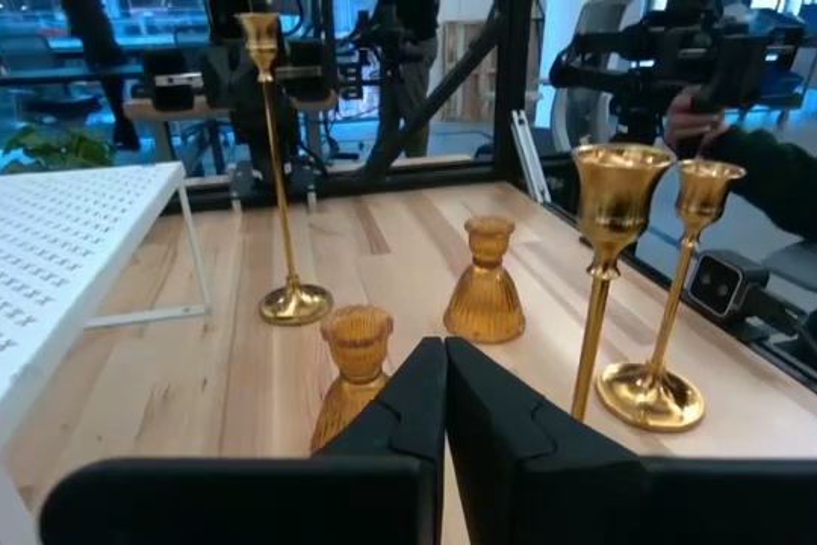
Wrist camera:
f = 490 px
Camera's-eye view: which sideways move, right or left, would carry the gripper clear of the gold cup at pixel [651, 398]? left
Suppose the photo fades out column by column, beginning on the left. Is the gold cup gone before the middle of the picture? no
If the white perforated stand at pixel [29, 236] slid sideways at a constant speed, which way, right or left, would get it out of the photo later? right
